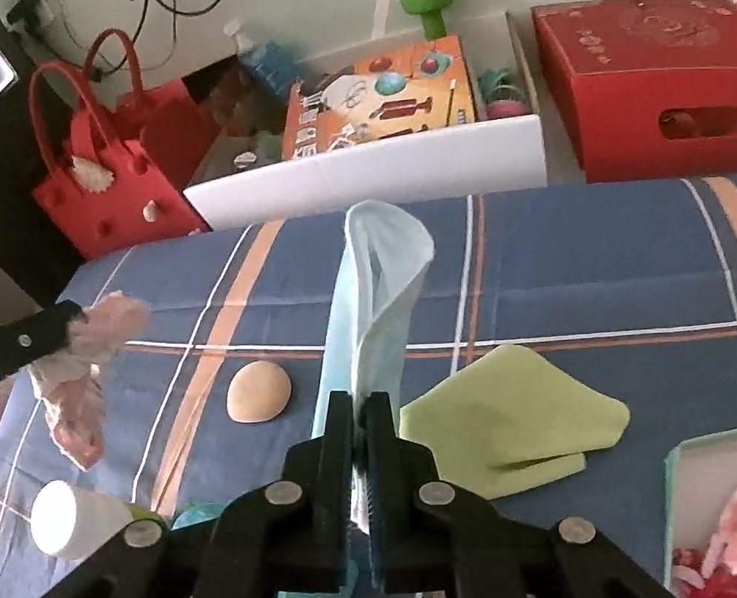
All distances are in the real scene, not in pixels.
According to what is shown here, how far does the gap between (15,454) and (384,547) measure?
0.52 m

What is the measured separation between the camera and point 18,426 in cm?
39.7

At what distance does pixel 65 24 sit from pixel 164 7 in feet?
0.79

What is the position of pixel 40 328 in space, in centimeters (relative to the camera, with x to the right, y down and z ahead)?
(-13.5, 1.3, 15.1)

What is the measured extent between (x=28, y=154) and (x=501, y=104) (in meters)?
0.73

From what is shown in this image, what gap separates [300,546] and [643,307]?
0.28 metres

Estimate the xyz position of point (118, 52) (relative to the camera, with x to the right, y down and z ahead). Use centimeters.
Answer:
(-44.3, -43.9, 63.1)

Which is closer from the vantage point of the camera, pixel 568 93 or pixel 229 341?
pixel 229 341

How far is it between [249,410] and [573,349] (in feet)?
0.73

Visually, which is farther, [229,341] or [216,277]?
[216,277]

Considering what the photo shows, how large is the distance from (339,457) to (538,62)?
2.138ft

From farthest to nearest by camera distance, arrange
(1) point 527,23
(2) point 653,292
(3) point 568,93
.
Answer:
(1) point 527,23 > (3) point 568,93 > (2) point 653,292

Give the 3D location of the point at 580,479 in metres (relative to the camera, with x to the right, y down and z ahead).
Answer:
(0.117, 0.100, 0.217)

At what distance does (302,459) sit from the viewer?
0.307 feet

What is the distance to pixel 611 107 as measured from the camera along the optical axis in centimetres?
37.3

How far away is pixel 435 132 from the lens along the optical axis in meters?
0.39

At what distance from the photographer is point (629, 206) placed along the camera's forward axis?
316 mm

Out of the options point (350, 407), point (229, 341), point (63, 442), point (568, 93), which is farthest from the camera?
point (568, 93)

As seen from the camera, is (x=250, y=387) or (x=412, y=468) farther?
(x=250, y=387)

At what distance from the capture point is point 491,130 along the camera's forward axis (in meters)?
0.38

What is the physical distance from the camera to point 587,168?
41.3 cm

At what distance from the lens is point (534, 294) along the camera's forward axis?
0.30 metres

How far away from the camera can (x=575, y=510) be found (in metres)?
0.21
